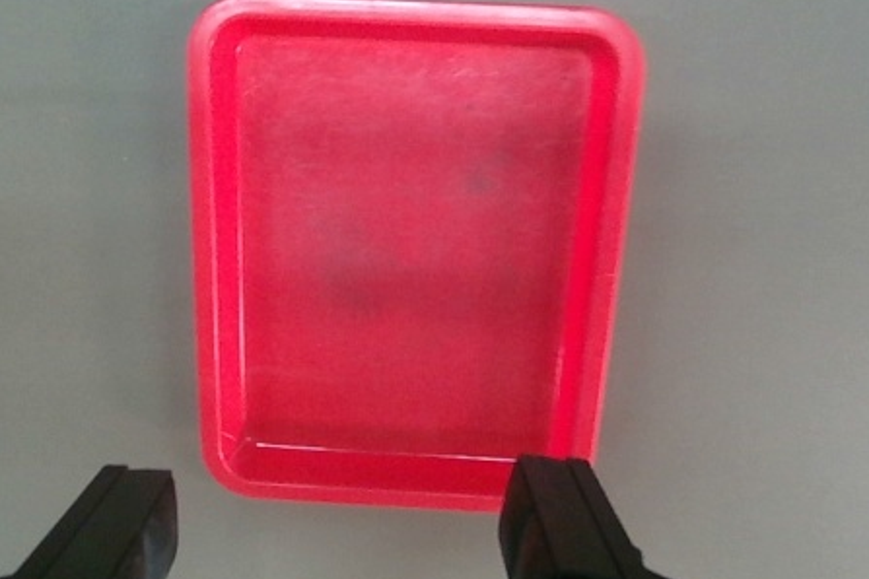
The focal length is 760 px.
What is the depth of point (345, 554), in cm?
56.4
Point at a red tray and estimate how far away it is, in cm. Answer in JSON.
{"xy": [413, 166], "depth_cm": 47.9}
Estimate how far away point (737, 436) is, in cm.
52.2
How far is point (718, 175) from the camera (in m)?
0.473
